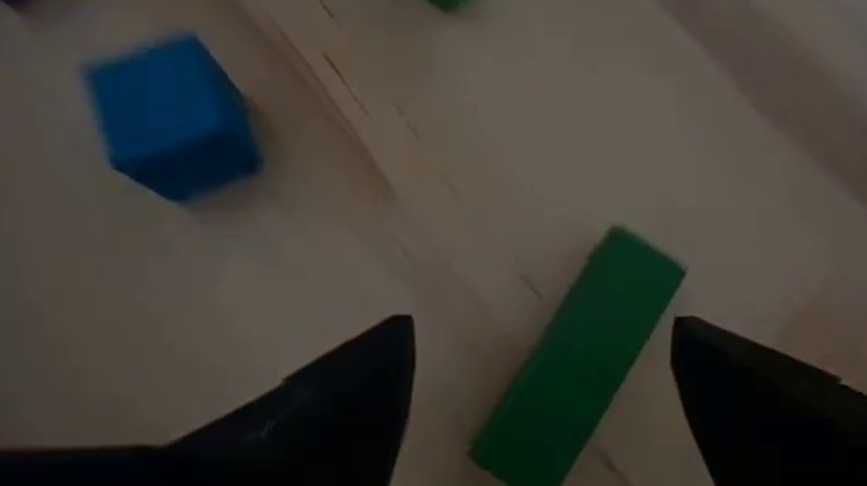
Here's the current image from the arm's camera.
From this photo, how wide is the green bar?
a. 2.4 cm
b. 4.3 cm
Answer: a
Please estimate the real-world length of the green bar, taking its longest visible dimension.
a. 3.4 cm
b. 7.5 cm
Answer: b
